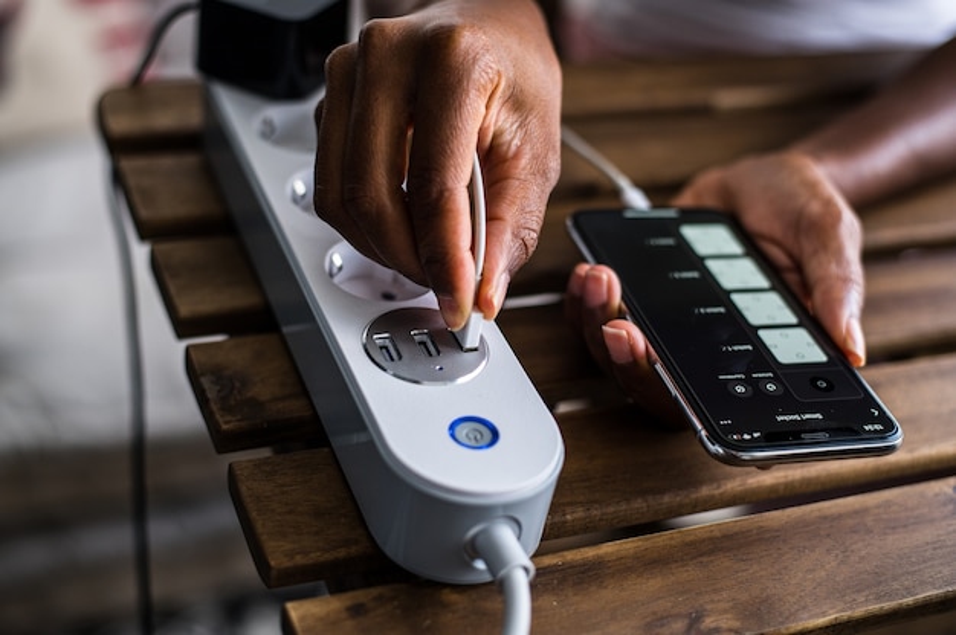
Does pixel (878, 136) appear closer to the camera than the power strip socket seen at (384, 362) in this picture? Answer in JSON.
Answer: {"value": false}
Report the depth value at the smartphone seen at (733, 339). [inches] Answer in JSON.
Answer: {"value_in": 26.6}
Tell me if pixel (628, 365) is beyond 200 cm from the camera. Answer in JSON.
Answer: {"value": false}
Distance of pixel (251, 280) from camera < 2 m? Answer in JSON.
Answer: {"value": true}
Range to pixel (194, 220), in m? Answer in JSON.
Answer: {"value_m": 0.757}
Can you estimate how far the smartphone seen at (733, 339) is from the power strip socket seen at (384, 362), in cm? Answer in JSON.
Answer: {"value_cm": 14.8}
